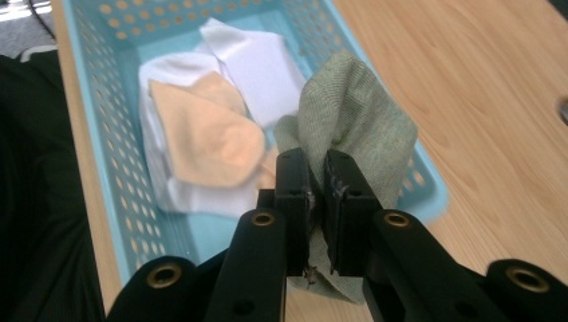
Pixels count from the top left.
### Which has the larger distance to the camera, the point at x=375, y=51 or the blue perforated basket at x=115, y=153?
The point at x=375, y=51, by depth.

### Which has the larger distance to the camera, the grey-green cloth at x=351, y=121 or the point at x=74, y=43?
The point at x=74, y=43, by depth.

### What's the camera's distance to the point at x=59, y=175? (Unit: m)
Somewhere near 0.299 meters.

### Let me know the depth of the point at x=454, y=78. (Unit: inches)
Somewhere near 13.2 inches.

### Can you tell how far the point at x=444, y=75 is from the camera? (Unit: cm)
It's roughly 33.5 centimeters from the lens.

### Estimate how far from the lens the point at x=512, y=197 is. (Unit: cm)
That's 28.7 centimeters.

